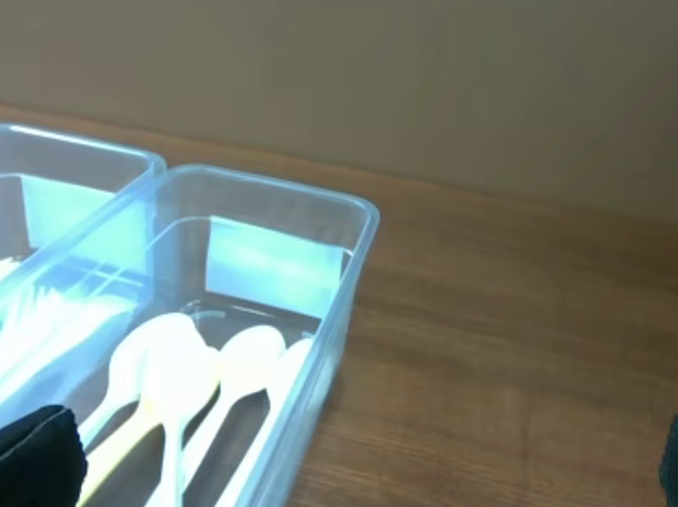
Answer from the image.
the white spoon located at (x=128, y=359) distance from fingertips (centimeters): 30
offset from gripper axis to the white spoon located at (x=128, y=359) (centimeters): 14 left, 15 down
